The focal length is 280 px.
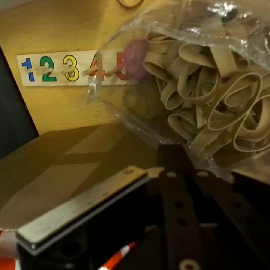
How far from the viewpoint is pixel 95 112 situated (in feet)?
1.535

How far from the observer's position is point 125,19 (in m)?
0.394

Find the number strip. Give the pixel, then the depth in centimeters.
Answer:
[59,63], 45.1 centimeters

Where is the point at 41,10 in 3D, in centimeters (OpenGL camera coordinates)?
(-14.9, 19.7, -43.2)

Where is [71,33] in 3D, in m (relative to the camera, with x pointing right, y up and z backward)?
(-0.100, 0.160, -0.429)

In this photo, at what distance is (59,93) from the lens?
47.8 cm

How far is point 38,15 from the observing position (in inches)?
17.21

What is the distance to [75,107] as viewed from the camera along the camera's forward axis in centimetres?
47.8

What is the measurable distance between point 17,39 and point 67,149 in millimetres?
229

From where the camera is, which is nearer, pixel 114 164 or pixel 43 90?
pixel 114 164

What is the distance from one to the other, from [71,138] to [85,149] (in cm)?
7.9

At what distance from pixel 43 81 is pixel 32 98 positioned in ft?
0.155

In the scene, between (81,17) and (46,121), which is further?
(46,121)

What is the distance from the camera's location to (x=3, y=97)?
0.502 m

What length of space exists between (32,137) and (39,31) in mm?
203

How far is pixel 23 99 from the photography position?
511 mm

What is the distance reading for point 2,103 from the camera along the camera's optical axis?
1.654 feet
